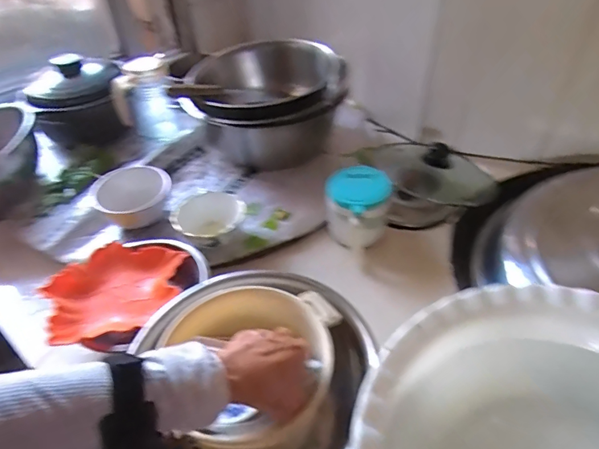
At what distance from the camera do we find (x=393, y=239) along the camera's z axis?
70.9 cm

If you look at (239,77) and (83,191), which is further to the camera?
(239,77)

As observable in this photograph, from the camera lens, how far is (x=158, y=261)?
2.160 ft

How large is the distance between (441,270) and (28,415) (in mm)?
560

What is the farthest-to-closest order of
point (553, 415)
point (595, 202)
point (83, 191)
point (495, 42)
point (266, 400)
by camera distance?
1. point (83, 191)
2. point (495, 42)
3. point (595, 202)
4. point (553, 415)
5. point (266, 400)

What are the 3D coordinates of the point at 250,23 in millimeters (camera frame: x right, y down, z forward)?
(-162, -669, 1481)

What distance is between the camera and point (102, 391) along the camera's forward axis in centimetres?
29.9

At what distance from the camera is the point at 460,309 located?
462 mm

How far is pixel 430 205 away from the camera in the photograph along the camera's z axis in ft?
2.596

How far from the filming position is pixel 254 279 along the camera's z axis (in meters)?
0.541

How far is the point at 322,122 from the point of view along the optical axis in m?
0.827

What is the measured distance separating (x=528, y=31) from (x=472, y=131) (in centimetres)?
19.5

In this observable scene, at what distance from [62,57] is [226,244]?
713 millimetres

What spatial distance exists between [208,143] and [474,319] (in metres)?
0.698

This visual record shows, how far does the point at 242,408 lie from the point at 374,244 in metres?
0.354

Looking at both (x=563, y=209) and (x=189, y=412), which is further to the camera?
(x=563, y=209)

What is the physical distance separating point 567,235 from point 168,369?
609mm

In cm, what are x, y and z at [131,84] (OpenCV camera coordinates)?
(-36.9, -30.8, 97.9)

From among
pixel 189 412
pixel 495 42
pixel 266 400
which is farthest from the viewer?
pixel 495 42

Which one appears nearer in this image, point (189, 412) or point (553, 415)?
point (189, 412)

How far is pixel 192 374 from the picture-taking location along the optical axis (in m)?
0.333

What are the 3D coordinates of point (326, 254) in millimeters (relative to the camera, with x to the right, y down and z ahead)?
(43, 48, 707)

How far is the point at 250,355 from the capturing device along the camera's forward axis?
0.380m
